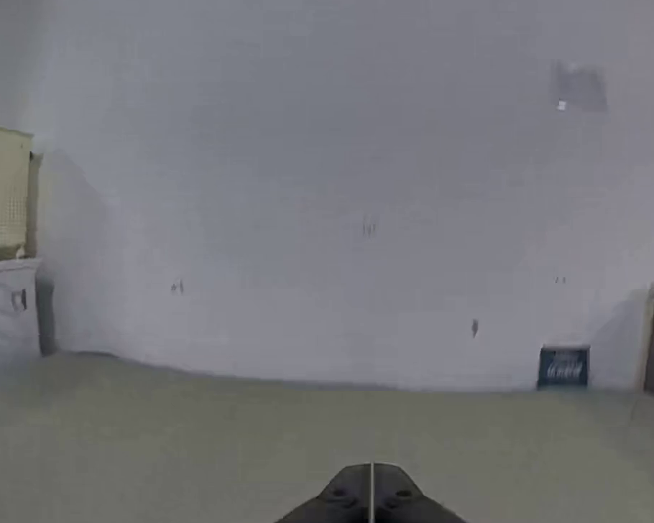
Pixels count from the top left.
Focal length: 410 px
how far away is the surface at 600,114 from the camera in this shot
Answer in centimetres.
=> 108.4 centimetres
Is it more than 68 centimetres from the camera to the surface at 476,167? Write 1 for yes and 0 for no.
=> 1
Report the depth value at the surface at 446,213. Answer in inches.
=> 46.5 inches
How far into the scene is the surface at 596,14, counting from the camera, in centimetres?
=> 106.9 centimetres
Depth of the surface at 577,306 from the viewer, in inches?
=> 43.6 inches
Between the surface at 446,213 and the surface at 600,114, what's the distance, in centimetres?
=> 63.9 centimetres
